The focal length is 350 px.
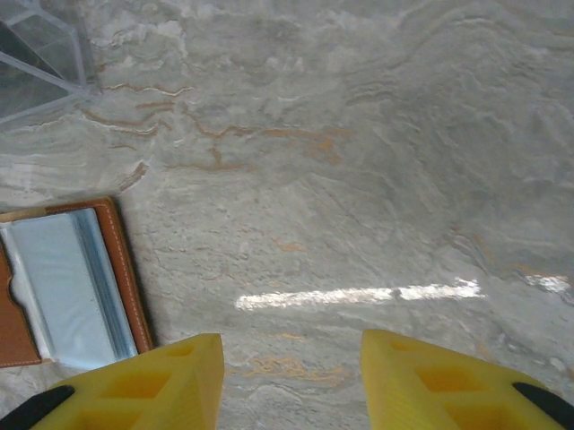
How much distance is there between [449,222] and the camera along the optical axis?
0.13 meters

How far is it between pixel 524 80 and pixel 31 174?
0.823ft

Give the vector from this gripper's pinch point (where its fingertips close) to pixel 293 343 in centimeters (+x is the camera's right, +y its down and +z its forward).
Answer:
(0.2, 2.8, 8.0)

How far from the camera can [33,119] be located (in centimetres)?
19.6

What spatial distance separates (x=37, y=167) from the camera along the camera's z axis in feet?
0.67

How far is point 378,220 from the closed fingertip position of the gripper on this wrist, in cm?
6.9

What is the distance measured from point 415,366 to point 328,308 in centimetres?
9.2

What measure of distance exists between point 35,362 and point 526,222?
0.980ft

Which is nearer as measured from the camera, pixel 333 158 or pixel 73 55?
pixel 333 158

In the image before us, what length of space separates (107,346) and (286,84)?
0.17 m

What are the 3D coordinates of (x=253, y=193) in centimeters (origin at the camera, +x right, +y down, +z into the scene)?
(-1.6, -1.0, 16.0)

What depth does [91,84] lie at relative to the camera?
0.17 meters

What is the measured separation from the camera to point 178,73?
0.516 feet

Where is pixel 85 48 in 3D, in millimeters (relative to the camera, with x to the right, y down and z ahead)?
(-100, -82, 171)

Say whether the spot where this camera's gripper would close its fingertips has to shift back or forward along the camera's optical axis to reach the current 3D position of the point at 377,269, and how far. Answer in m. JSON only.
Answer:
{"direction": "forward", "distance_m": 0.055}

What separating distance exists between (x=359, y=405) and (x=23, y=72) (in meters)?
0.25

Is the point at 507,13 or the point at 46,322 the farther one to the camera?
the point at 46,322

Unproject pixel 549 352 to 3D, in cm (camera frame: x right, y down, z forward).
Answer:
(10.0, 5.2, 13.3)

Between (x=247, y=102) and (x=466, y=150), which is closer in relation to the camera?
(x=466, y=150)

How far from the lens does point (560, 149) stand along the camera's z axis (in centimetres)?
11.5

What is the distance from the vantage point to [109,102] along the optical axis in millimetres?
175

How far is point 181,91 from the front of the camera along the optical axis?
0.522ft

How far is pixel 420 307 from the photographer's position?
146 mm

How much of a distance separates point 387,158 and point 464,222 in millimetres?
38

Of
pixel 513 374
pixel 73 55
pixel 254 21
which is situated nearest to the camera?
pixel 513 374

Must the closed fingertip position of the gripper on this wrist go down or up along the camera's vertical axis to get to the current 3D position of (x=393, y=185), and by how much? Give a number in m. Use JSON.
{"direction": "up", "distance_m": 0.047}

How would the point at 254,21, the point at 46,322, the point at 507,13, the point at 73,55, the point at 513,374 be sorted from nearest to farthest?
the point at 513,374
the point at 507,13
the point at 254,21
the point at 73,55
the point at 46,322
